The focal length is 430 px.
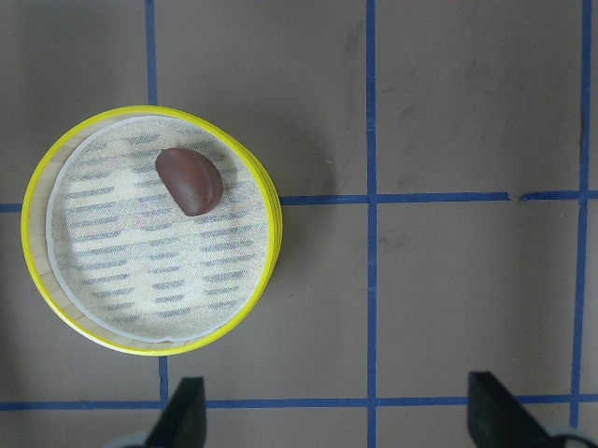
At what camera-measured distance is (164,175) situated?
0.369 meters

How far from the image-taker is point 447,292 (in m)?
0.493

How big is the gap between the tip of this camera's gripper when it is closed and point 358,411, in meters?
0.388

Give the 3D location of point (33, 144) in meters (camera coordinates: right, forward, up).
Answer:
(-0.307, 0.486, 0.087)

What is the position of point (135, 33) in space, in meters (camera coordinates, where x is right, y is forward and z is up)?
(-0.187, 0.474, 0.207)

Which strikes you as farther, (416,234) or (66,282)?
(416,234)

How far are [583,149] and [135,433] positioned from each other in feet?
2.006

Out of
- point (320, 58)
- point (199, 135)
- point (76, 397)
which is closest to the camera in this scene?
point (199, 135)

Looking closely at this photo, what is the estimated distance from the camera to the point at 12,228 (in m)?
0.495

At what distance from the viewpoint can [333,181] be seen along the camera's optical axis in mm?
484

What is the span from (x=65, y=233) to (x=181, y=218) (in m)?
0.109

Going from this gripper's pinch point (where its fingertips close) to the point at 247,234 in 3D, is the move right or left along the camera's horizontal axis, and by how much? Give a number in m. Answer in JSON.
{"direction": "left", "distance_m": 0.064}

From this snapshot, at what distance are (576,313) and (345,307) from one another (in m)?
0.266

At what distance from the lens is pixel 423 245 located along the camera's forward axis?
1.604ft

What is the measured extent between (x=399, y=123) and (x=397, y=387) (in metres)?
0.304

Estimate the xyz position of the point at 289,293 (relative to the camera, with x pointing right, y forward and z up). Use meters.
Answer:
(-0.018, 0.496, -0.083)

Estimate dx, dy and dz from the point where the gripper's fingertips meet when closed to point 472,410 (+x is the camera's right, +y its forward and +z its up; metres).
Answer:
(0.045, -0.017, -0.003)

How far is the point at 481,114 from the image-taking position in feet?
1.560

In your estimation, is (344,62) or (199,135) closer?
(199,135)

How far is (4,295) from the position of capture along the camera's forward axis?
50.2 centimetres

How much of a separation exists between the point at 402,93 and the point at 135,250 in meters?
0.323

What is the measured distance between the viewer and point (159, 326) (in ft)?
1.346

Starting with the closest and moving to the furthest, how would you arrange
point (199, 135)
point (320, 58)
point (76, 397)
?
point (199, 135), point (320, 58), point (76, 397)

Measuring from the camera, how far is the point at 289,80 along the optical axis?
47.6 centimetres

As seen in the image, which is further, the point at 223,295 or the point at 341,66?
the point at 341,66

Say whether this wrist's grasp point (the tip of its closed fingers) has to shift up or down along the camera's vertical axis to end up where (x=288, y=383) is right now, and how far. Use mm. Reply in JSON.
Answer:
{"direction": "down", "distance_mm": 130}

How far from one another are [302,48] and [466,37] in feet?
0.588
